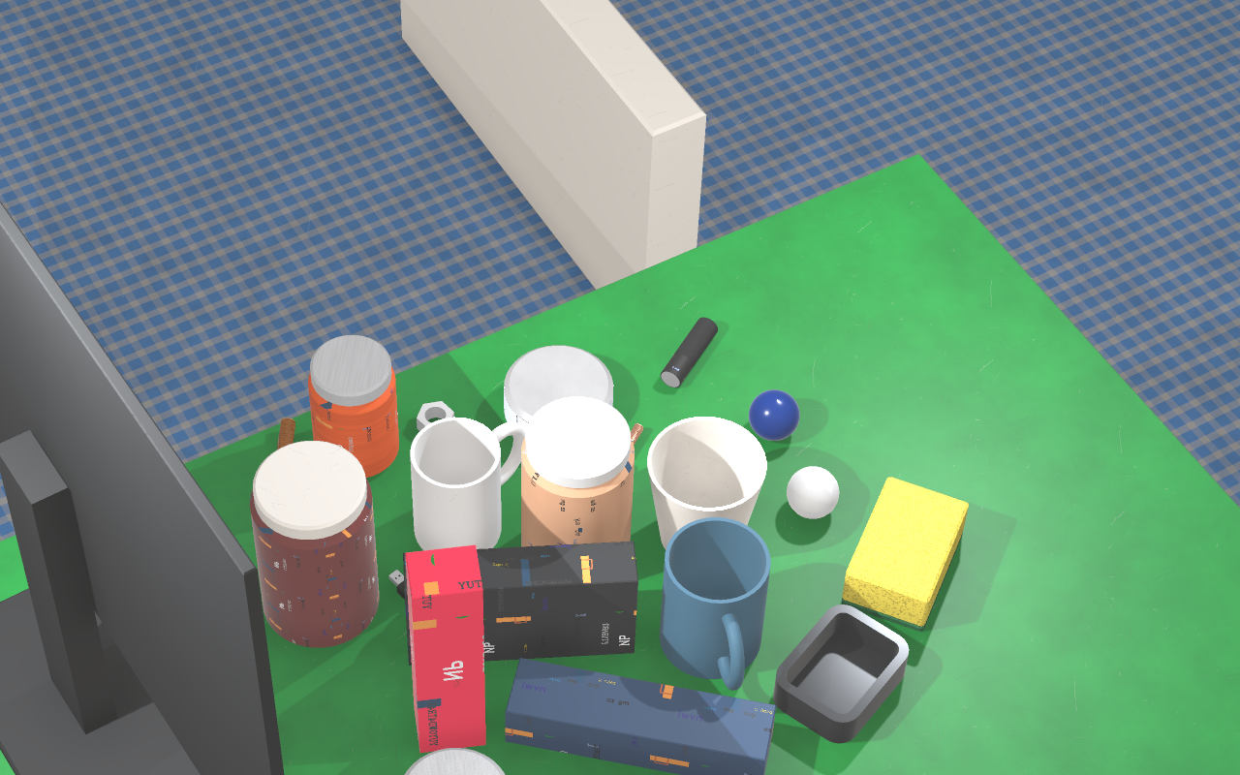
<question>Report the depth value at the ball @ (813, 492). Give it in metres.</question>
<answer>2.01 m.</answer>
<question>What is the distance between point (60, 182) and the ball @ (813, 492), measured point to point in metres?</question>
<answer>1.80 m.</answer>
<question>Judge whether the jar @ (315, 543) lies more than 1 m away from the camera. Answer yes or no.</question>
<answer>Yes.</answer>
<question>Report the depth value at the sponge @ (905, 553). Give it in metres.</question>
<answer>1.97 m.</answer>
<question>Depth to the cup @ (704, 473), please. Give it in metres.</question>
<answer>2.02 m.</answer>
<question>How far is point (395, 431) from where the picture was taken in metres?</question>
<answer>2.04 m.</answer>
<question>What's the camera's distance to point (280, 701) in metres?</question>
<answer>1.92 m.</answer>
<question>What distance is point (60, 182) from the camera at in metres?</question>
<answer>3.54 m.</answer>
